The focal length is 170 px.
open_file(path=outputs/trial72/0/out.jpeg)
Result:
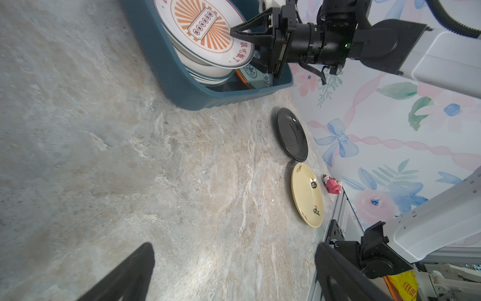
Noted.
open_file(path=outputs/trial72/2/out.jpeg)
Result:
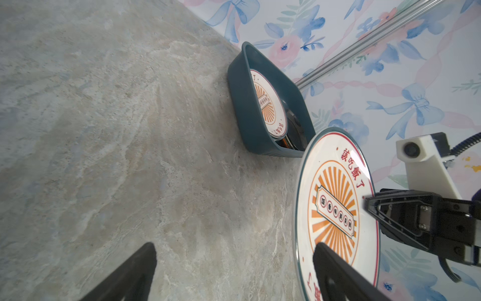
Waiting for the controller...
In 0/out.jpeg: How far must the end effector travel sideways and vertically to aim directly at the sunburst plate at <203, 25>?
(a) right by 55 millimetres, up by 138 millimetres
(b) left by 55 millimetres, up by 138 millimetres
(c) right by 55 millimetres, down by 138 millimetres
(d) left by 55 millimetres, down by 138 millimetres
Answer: b
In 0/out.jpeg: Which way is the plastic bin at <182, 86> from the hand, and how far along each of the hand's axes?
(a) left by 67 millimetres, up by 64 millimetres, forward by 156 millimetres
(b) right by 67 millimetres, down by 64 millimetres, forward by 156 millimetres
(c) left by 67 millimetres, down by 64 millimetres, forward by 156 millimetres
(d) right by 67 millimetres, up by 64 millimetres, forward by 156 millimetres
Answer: a
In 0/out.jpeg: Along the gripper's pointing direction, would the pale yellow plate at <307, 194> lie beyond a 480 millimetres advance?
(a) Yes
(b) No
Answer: b
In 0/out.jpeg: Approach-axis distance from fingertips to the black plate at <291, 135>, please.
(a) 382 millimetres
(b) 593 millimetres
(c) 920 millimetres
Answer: a
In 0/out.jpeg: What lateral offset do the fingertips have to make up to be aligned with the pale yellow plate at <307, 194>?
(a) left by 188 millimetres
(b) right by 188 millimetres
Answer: b
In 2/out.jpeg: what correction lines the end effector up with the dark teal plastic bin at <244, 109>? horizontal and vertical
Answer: Right by 16 millimetres, up by 7 millimetres.
